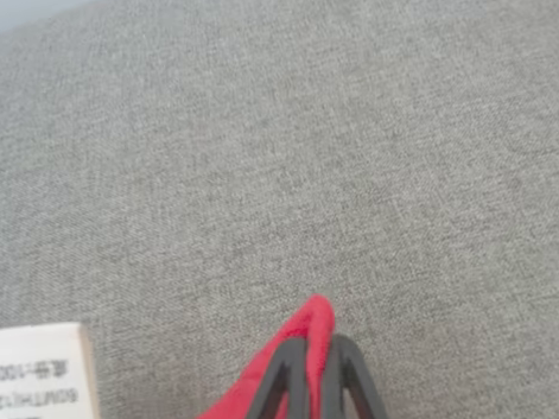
Point (157,188) lies at roughly 185 mm from the camera.
Point (67,46) lies at roughly 251 mm from the camera.
Point (105,305) lies at roughly 161 mm from the camera.
Point (406,95) lies at roughly 187 mm from the camera.
